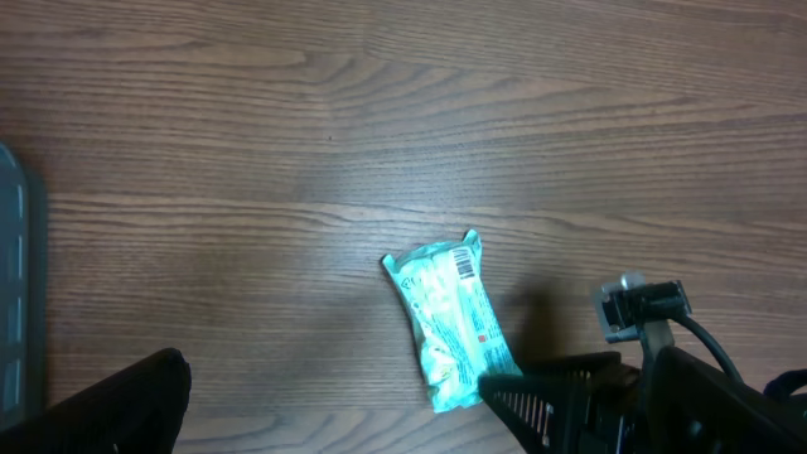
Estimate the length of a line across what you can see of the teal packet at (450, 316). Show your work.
Actual size ≈ 12.6 cm
Edge pixels: (429, 245), (477, 403)
Size in the image = √((477 − 429)² + (403 − 245)²) = 165 px
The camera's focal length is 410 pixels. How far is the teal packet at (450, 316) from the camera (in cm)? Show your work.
Depth = focal length × actual size ÷ size in the image = 410 × 12.6 ÷ 165 = 31.3 cm
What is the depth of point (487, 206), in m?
0.35
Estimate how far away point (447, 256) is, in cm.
31.8
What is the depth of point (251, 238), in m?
0.31
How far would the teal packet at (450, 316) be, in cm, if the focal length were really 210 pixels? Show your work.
Depth = focal length × actual size ÷ size in the image = 210 × 12.6 ÷ 165 = 16.0 cm
